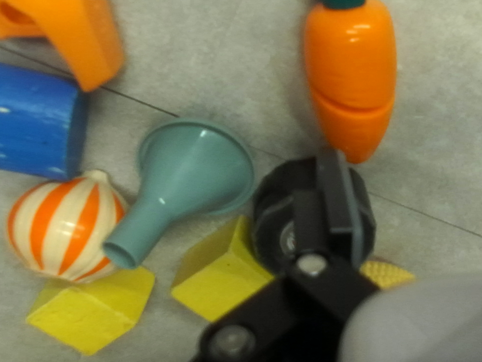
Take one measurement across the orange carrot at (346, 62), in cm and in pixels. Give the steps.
Physical size ≈ 3.3 cm
Edge pixels: (305, 64), (395, 60)
Size in pixels = √((395 − 305)² + (64 − 60)²) = 90 px
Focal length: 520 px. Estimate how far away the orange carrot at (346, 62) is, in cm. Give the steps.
Depth = focal length × physical size / size in pixels = 520 × 3.3 / 90 = 19.1 cm
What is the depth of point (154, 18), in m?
0.20
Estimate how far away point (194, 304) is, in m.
0.25
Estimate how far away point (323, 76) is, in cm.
18.8
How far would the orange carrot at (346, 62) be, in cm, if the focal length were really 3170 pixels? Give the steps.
Depth = focal length × physical size / size in pixels = 3170 × 3.3 / 90 = 116.2 cm
